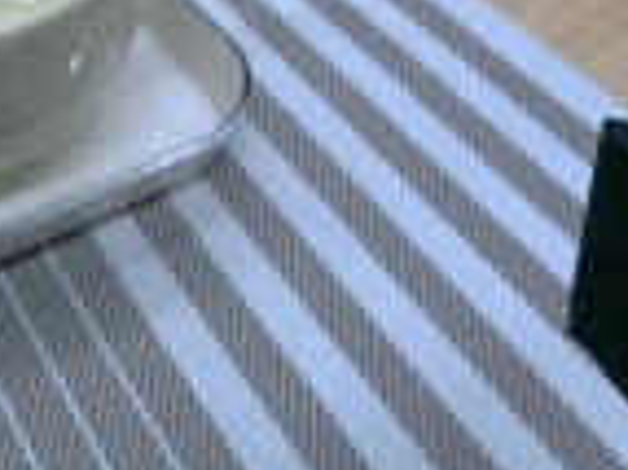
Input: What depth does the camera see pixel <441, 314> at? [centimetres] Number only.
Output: 23
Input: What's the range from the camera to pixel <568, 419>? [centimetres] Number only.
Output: 22
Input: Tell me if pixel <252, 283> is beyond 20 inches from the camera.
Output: Nope.
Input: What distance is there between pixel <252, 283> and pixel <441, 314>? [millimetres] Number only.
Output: 44
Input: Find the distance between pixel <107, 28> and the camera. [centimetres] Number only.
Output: 21
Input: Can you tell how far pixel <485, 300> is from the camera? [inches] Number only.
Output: 9
